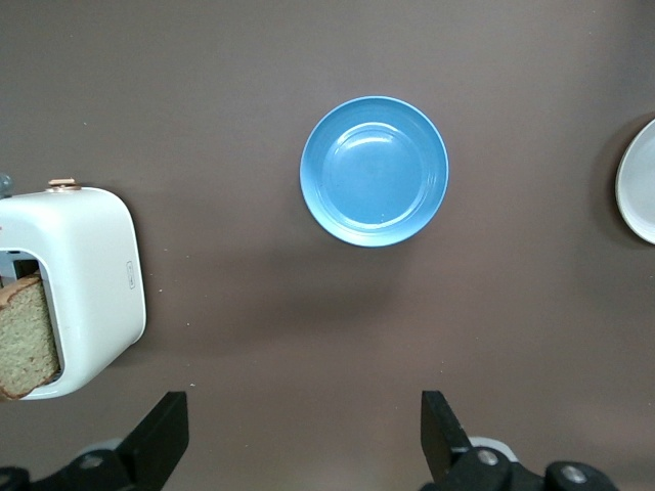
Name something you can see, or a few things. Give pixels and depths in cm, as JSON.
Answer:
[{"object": "toaster", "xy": [77, 281], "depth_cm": 42.3}, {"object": "bread", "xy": [25, 338], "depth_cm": 39.5}]

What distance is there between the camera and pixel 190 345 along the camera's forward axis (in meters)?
0.60

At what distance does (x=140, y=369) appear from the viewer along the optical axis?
60.7 centimetres

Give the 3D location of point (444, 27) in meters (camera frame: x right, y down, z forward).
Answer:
(0.149, -0.292, 0.515)

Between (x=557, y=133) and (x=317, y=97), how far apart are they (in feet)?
1.10

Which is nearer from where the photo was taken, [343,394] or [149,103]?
[149,103]

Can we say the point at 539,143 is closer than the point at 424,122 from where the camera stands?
No

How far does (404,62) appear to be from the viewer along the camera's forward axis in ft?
1.72

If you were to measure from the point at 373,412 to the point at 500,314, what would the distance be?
0.25 m

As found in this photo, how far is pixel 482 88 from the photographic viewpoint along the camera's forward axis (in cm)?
53.3

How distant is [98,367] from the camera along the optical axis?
0.46m

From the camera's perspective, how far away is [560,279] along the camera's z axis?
59.4 cm

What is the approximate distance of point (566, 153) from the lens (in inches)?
21.80

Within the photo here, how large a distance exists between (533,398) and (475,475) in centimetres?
63.9

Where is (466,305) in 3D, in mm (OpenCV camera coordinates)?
(204, 84, 598)

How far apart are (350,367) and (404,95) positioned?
1.331 ft

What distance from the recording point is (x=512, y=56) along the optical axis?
525 millimetres

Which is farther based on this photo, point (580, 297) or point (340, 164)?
point (580, 297)
